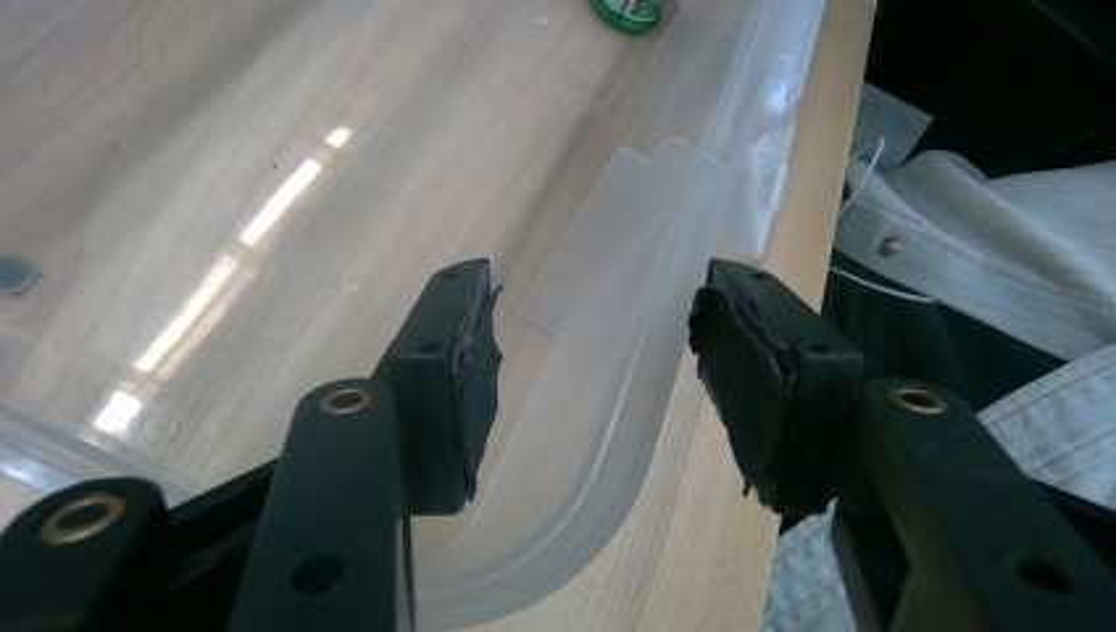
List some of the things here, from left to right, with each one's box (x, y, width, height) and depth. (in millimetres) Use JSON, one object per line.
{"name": "clear plastic tray", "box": [0, 0, 824, 629], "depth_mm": 185}
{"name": "green lid", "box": [590, 0, 71, 34], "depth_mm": 273}

